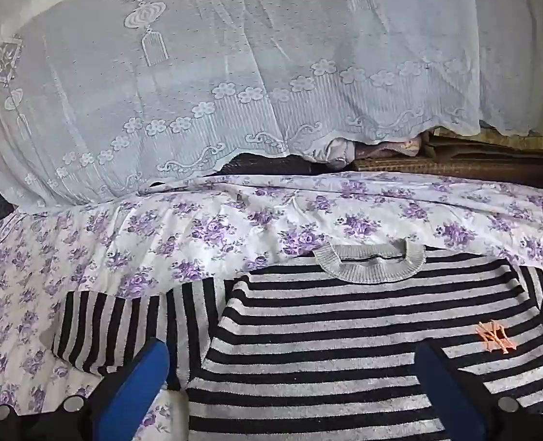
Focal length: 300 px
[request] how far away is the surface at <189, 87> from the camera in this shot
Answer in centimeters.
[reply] 58.3 centimeters
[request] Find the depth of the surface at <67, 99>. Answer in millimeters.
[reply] 563 millimeters
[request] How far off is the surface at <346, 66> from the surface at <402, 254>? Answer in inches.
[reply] 15.2 inches
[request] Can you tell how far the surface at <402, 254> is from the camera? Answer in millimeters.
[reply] 387 millimeters
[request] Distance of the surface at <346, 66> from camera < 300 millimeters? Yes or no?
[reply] no
